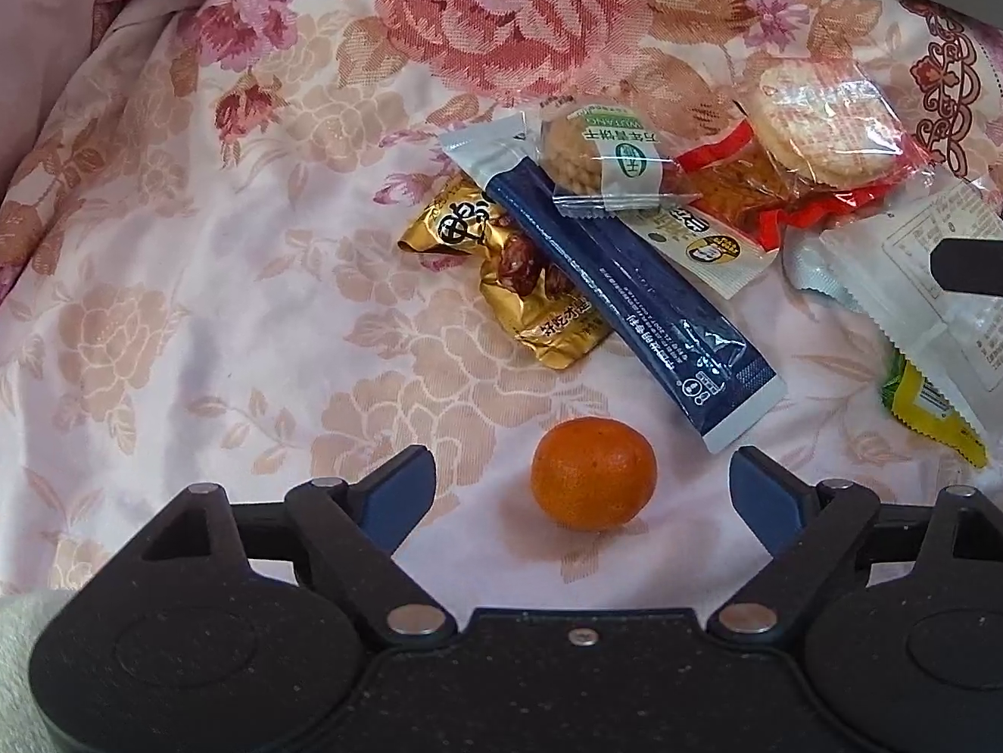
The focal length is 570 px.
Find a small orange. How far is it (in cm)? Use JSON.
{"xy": [593, 471], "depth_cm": 15.7}
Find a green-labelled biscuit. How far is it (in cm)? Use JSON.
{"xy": [607, 157], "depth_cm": 20.9}
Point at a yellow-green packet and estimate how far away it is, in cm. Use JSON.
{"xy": [933, 404], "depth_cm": 18.9}
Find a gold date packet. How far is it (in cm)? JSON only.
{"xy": [517, 282], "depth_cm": 21.6}
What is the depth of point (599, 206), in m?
0.209
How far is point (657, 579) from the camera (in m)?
0.157
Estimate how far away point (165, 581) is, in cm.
5.6
